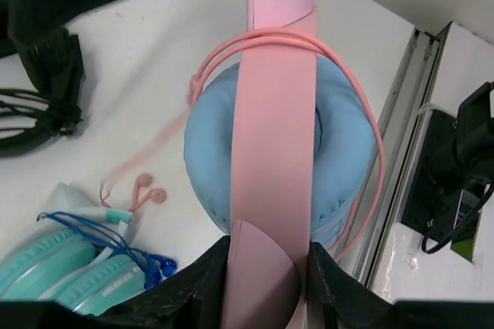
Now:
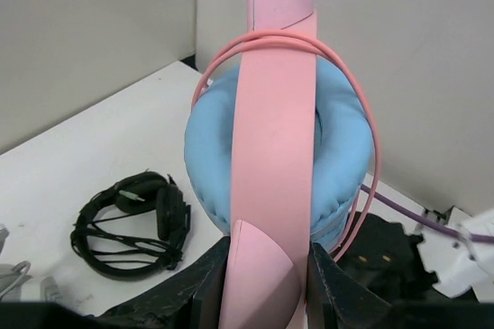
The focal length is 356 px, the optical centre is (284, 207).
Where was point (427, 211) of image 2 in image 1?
[418, 32]
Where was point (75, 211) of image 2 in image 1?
out of view
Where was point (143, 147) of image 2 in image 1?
out of view
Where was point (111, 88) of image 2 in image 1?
out of view
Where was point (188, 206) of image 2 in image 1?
[74, 36]
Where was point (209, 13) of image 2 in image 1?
out of view
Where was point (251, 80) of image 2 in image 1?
moved
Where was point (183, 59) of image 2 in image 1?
out of view
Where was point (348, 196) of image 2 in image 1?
moved
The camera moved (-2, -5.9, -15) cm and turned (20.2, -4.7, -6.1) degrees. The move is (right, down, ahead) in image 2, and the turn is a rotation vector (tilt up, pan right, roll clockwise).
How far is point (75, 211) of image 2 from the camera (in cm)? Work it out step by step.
In image 1: out of view, so can't triangulate
Estimated depth ≈ 58.5 cm
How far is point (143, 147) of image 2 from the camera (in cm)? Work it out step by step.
In image 1: out of view, so can't triangulate
Estimated depth ≈ 69.8 cm
